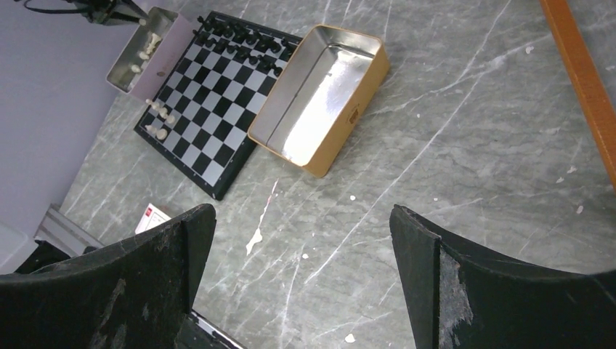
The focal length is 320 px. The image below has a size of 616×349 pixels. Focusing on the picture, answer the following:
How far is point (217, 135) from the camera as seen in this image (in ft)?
1.661

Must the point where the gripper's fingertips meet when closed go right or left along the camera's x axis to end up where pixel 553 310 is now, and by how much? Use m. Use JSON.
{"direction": "right", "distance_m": 0.045}

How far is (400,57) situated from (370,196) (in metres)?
0.197

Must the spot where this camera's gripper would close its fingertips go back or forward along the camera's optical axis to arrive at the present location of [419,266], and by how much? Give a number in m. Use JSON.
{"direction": "back", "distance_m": 0.041}

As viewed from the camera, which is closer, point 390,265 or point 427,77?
point 390,265

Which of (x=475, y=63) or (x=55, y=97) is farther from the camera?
(x=55, y=97)

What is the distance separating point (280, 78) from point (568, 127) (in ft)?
1.126

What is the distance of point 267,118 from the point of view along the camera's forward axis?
45.2 centimetres

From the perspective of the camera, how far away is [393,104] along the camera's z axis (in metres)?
0.410

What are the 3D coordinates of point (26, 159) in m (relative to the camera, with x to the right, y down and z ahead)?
(-0.579, -0.027, 0.628)

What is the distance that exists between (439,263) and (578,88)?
1.085ft

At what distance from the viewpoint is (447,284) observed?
8.6 cm

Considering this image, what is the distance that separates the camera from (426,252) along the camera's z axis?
0.102 m

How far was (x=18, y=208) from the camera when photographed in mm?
639

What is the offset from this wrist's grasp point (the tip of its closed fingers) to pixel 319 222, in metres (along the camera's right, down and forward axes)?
(0.014, 0.045, 0.254)

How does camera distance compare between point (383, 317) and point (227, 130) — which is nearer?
point (383, 317)

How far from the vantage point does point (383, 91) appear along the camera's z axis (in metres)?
0.422

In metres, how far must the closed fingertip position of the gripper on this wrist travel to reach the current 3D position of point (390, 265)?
0.237

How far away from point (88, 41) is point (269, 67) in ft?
1.486

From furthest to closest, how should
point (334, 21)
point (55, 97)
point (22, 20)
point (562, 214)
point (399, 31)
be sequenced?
point (55, 97)
point (22, 20)
point (334, 21)
point (399, 31)
point (562, 214)

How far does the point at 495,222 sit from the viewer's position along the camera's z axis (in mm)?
321

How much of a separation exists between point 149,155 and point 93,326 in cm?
59.0

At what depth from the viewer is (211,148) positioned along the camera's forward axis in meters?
0.503

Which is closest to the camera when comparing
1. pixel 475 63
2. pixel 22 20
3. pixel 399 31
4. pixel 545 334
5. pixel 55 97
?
pixel 545 334

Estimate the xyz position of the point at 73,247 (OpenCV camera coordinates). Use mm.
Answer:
(-466, 144, 604)

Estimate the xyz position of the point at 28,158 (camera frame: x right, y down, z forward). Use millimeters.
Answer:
(-575, -29, 629)

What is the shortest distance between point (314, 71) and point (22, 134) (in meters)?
0.595
